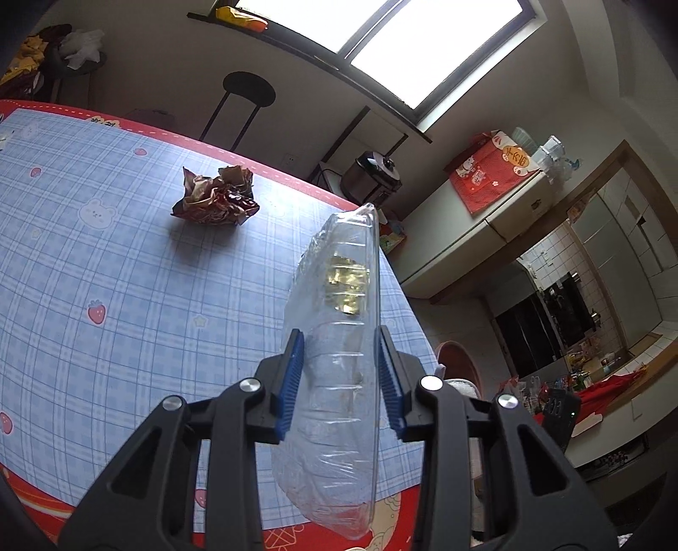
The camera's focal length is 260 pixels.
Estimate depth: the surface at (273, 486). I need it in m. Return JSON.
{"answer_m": 0.21}

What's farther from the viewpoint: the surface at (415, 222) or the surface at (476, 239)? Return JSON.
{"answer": "surface at (415, 222)"}

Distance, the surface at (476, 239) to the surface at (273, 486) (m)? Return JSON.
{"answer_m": 1.67}

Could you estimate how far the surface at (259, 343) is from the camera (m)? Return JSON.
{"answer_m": 0.31}

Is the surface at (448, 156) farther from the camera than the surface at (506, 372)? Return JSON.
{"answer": false}

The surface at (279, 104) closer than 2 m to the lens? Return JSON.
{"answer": true}

